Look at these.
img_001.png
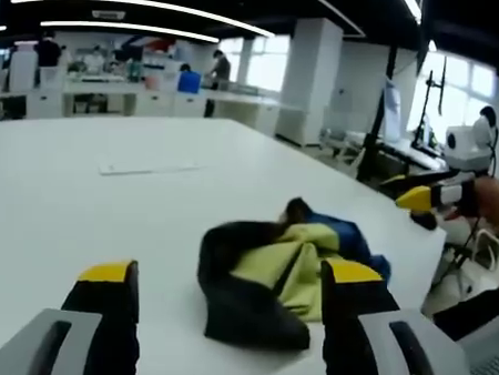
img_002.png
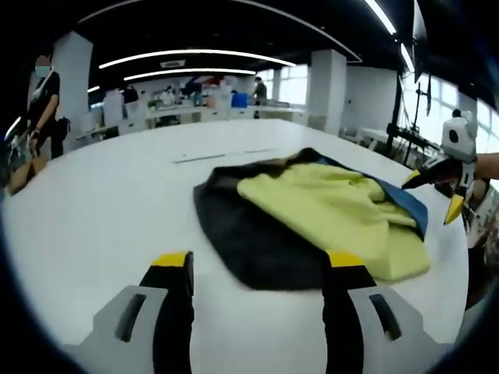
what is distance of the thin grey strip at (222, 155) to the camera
39.5 cm

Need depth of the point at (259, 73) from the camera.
541.4 cm

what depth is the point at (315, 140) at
61.0 cm

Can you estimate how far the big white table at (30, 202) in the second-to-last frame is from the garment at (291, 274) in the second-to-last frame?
46.1 cm

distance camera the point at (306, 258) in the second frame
14.0 cm

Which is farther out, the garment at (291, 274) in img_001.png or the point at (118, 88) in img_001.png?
the point at (118, 88) in img_001.png

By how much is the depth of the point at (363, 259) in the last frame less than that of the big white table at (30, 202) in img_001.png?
17.9 cm

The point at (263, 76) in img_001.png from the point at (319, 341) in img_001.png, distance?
560.2 cm

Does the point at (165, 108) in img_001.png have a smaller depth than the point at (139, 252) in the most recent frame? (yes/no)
no

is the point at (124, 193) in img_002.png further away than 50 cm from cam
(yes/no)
no

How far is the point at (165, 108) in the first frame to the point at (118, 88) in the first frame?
65.7 cm

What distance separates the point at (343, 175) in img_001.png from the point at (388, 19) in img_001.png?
393.9 cm

